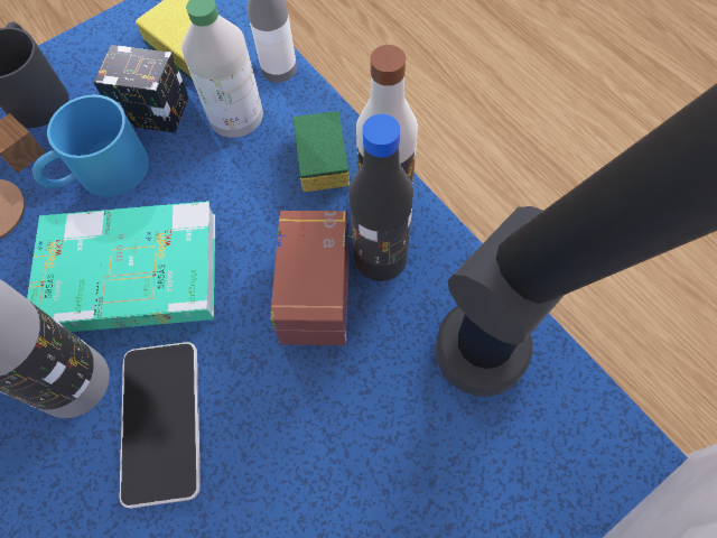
Looking at the phone at (159, 426) and the sponge at (320, 151), the one further back is the sponge.
Looking at the book at (126, 267) and the bottle at (381, 203), the one further back is the book.
Looking at pixel (499, 243) and pixel (598, 286), the one further back is pixel (598, 286).
Looking at pixel (235, 31) and pixel (448, 91), the one further back is pixel (448, 91).
Looking at pixel (331, 233) and pixel (84, 18), the one further back is pixel (84, 18).
